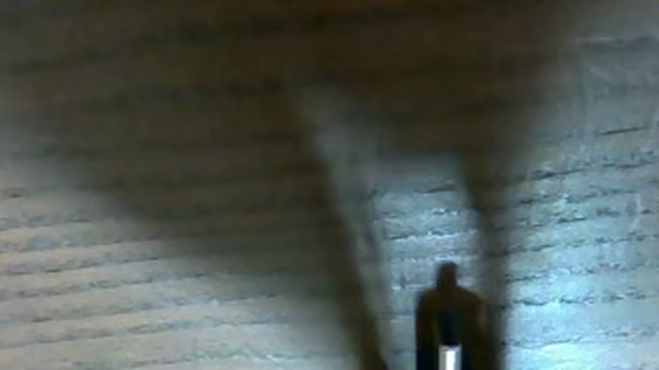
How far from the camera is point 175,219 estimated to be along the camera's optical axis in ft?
0.231

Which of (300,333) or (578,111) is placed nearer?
(578,111)

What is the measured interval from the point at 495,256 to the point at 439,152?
0.015 m

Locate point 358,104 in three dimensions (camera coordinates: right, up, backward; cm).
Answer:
(0.3, 0.7, -6.0)

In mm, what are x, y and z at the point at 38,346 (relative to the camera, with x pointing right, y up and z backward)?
(-35, -20, -86)

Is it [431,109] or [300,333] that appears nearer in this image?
[431,109]

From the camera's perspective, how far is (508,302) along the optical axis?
7.5 centimetres

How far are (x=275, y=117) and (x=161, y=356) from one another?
40 mm

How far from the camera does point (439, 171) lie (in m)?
0.064

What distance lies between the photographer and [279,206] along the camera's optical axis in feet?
0.225

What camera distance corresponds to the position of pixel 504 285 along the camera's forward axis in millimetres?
74

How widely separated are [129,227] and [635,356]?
0.062 m

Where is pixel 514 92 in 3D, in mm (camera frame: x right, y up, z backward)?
(16, 8, -58)

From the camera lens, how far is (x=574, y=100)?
5.8cm

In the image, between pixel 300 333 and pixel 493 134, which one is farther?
pixel 300 333

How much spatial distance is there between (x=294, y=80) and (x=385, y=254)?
0.022 metres

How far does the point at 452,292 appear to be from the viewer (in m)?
0.075

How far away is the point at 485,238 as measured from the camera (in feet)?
0.227

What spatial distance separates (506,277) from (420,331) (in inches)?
0.52

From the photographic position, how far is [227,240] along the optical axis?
0.072m

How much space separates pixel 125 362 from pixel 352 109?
48mm
